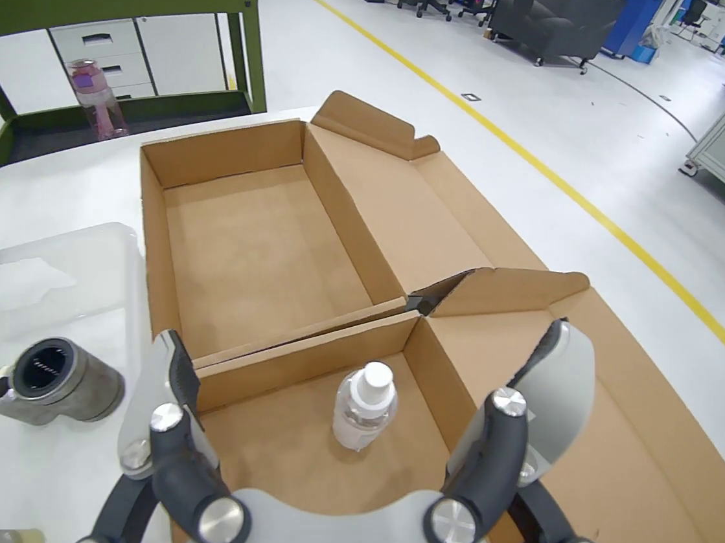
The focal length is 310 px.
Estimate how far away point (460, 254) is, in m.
0.397
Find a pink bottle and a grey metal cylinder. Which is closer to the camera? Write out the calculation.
Pink bottle: pixel (92, 91), depth: about 62.8 cm
Grey metal cylinder: pixel (43, 380), depth: about 23.9 cm
Comparison: 23.9 < 62.8
Closer to the camera: grey metal cylinder
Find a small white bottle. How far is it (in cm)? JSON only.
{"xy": [366, 397], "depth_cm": 17.3}
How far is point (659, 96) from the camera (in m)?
2.814
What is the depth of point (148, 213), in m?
0.330
